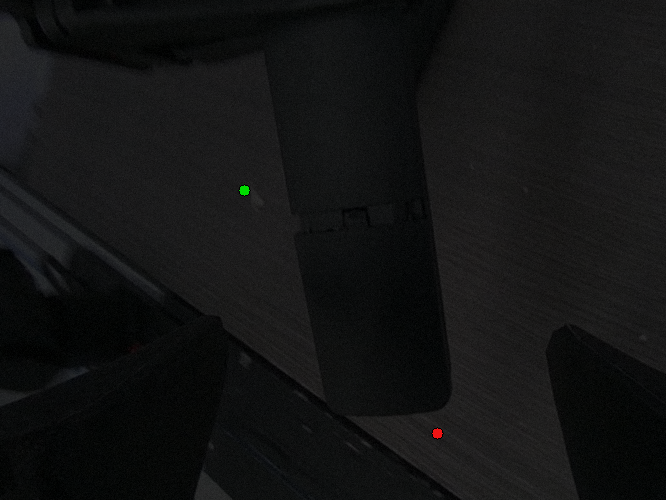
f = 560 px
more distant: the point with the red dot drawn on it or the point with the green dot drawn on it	the point with the green dot drawn on it
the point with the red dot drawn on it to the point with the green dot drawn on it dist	8.6 inches
